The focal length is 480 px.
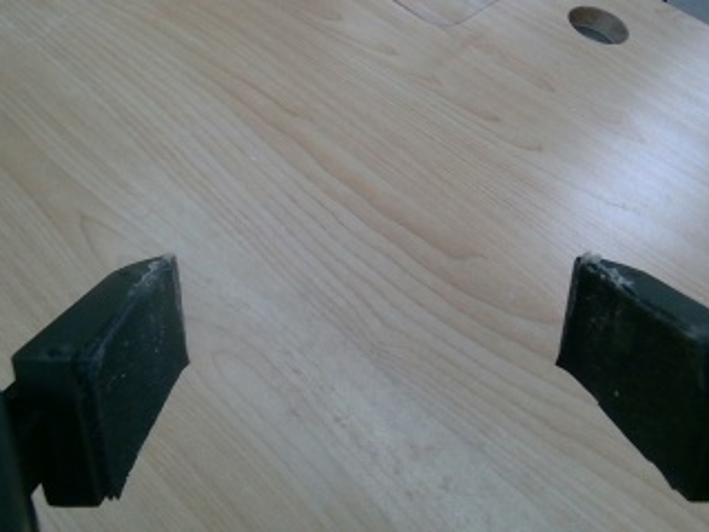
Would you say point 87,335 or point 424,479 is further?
point 424,479

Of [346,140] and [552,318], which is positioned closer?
[552,318]

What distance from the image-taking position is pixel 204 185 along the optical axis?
25.1cm

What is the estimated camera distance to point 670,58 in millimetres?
362

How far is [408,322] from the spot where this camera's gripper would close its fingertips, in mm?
113

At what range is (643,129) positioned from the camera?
0.316m

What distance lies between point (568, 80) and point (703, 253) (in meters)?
0.146

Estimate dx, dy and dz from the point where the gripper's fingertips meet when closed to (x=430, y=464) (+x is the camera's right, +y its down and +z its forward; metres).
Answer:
(0.023, 0.070, 0.079)

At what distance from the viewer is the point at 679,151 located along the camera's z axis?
1.009 feet

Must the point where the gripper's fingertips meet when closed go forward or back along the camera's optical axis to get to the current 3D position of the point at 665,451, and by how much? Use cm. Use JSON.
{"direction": "back", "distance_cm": 3.3}

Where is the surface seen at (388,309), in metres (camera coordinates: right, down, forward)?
(0.016, 0.020, 0.225)

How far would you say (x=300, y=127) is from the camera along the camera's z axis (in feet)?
0.920

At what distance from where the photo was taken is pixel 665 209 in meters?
0.280

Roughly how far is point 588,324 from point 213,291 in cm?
16.6

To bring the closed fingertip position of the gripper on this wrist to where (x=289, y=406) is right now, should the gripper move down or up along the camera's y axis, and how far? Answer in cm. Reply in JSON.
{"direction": "down", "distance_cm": 4.9}

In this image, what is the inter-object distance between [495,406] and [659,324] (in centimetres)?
13.8

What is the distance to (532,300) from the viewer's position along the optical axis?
0.777ft

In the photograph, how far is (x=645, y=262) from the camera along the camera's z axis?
0.845ft

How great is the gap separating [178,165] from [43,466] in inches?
8.33

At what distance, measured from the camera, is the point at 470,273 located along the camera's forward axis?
241 millimetres

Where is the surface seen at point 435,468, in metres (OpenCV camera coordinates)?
(0.032, 0.080, 0.190)

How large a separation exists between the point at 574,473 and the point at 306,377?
0.116 meters

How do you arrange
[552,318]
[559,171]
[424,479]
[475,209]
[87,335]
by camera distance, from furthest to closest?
1. [559,171]
2. [475,209]
3. [552,318]
4. [424,479]
5. [87,335]

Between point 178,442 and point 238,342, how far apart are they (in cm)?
4.6

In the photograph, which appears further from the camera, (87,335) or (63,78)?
(63,78)

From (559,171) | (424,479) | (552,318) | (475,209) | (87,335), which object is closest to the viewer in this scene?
(87,335)

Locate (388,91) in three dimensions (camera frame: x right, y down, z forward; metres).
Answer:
(0.022, -0.110, 0.306)
